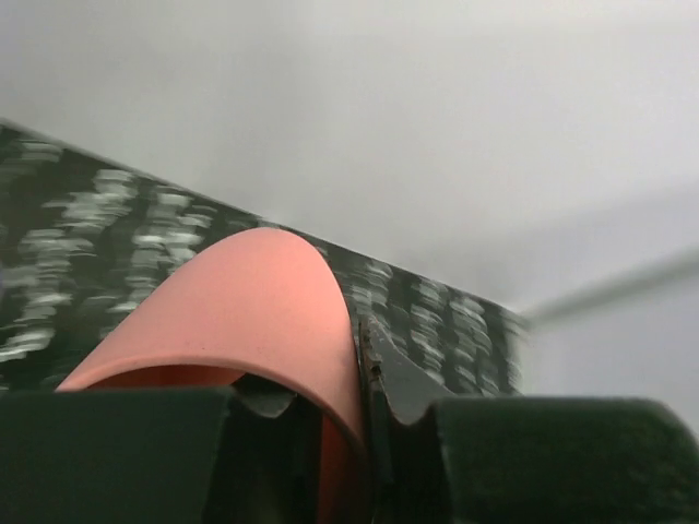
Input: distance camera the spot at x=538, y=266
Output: 81.2 centimeters
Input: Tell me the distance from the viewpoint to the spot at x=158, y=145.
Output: 56.1 centimeters
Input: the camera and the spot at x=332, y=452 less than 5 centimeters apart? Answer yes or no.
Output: No
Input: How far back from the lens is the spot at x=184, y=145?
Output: 55.8 centimeters
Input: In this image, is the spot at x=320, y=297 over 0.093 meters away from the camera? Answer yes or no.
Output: Yes
